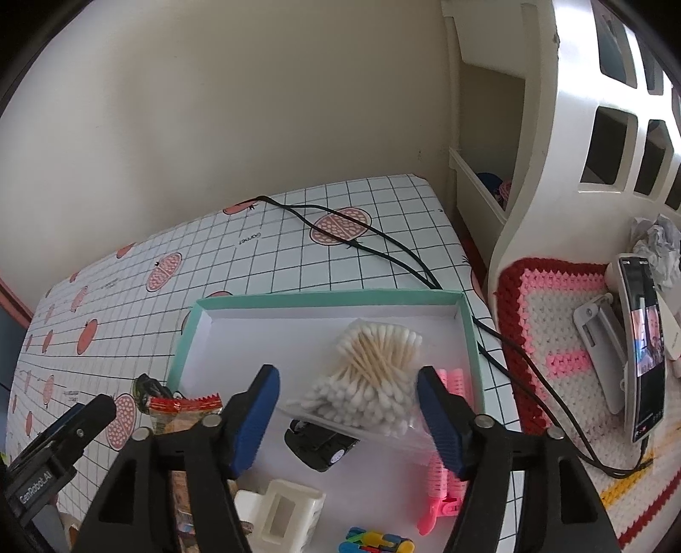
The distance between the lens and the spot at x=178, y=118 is 29.1 cm.
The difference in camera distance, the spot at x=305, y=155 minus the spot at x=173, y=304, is 12.1 cm.
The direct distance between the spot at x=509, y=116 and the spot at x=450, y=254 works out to 30.4 cm.
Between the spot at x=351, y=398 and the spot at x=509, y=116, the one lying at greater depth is the spot at x=509, y=116.
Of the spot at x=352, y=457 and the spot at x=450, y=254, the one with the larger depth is the spot at x=450, y=254.
